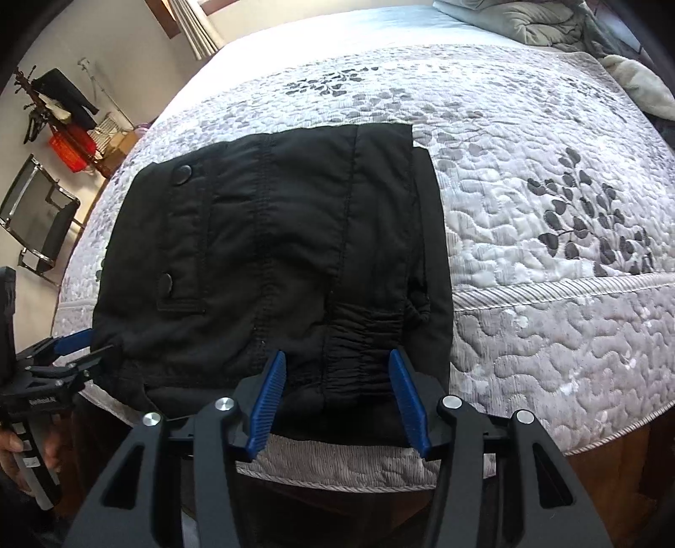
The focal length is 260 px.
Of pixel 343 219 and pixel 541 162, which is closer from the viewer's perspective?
pixel 343 219

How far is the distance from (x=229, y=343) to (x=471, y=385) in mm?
145

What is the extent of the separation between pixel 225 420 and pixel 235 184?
0.122 metres

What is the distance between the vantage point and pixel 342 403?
0.110m

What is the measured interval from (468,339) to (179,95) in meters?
1.146

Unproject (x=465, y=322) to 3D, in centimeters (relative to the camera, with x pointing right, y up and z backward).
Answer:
(8.4, -2.3, -15.6)

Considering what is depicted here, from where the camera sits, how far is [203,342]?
0.129m

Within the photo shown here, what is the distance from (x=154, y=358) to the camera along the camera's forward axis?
0.452ft

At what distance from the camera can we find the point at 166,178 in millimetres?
151

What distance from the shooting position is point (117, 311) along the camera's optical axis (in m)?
0.149

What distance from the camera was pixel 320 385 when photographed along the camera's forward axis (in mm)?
114

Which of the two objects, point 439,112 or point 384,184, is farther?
point 439,112

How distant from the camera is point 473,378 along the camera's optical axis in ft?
0.461

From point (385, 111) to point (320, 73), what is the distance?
0.236 m

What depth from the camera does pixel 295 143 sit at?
0.132 meters

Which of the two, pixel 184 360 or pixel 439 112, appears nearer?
pixel 184 360

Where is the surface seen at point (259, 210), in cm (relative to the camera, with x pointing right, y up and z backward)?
(-4.1, 4.0, -12.7)
